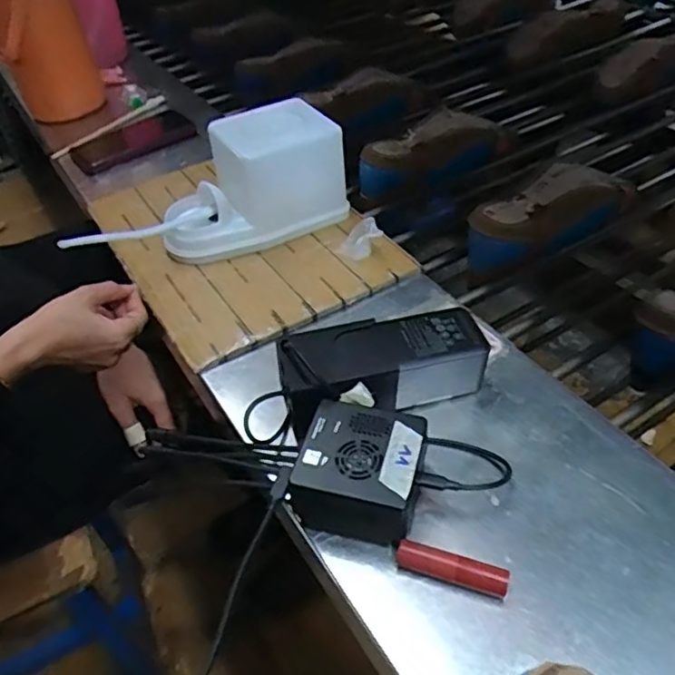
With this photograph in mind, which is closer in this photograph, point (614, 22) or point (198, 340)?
point (198, 340)

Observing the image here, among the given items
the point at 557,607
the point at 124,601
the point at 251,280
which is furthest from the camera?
the point at 124,601

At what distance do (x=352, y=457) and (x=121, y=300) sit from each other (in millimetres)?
325

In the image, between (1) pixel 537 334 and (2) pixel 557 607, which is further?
(1) pixel 537 334

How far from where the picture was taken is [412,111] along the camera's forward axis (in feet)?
3.11

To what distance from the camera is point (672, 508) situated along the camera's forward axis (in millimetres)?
399

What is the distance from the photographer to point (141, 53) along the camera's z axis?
1.18 m

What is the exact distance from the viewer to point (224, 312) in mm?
559

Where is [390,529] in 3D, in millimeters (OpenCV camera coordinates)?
(35, 125, 393)

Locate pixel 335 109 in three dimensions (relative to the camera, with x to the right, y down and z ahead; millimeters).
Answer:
(-3, -330, 873)

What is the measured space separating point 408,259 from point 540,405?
0.689ft

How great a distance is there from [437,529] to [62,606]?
3.479 ft

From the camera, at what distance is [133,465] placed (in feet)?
2.26

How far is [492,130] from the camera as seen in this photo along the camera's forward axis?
0.81m

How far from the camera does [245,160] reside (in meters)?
0.58

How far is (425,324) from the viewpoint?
0.47m

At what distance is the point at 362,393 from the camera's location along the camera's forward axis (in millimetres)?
425

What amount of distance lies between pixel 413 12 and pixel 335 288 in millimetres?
1086

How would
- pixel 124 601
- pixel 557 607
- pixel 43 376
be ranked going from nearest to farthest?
pixel 557 607 < pixel 43 376 < pixel 124 601

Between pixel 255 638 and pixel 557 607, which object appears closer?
pixel 557 607

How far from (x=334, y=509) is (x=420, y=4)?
133.3cm

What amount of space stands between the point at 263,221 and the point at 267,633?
0.87 m

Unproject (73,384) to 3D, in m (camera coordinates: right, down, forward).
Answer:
(-0.245, 0.043, 0.560)
